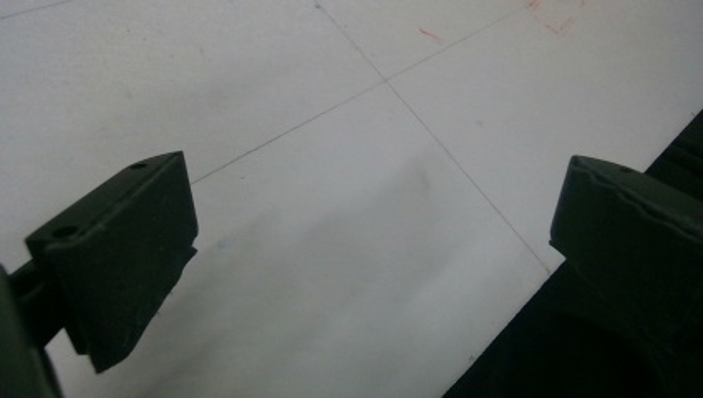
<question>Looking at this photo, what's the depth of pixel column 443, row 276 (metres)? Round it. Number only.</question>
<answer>0.13</answer>
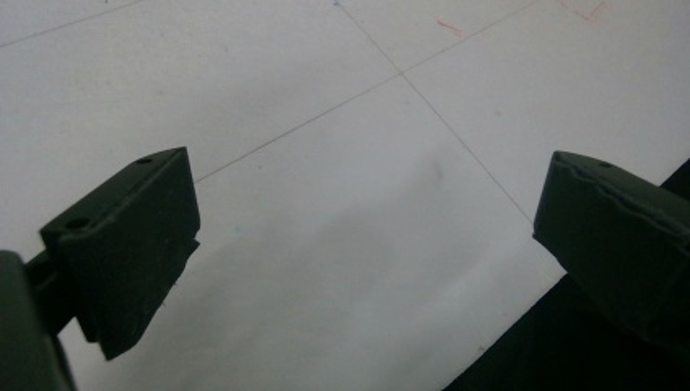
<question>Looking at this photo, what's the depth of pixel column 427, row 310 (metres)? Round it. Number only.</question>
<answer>0.12</answer>
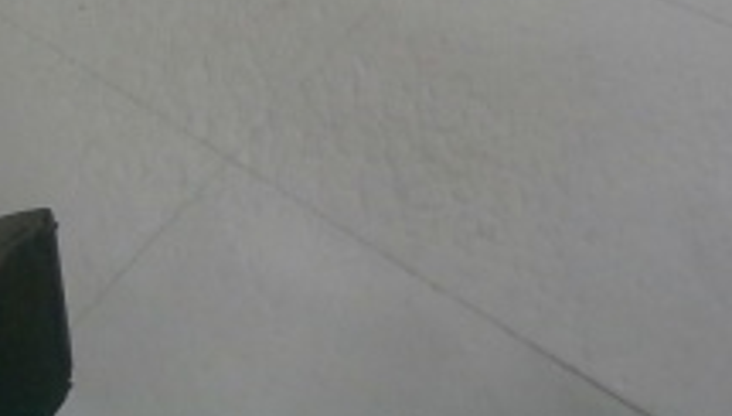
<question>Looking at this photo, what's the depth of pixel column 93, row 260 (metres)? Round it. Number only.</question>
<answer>0.16</answer>
